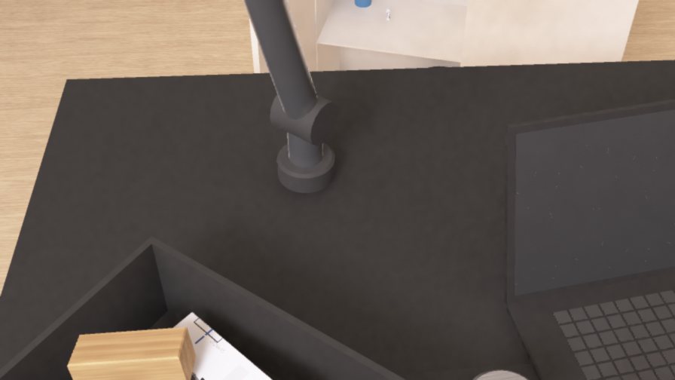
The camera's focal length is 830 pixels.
| distant one of the point at [43, 321], the point at [225, 369] | point at [43, 321] |
| est. distance the point at [43, 321] to the block located at [134, 356] (mm) | 241 |
| distance from camera to the block located at [134, 356] (mm) | 777 |
| 3D dist the point at [73, 299] to the point at [225, 369] (mm) | 279 |
| camera-to-point at [73, 299] distance (mm) | 987 |
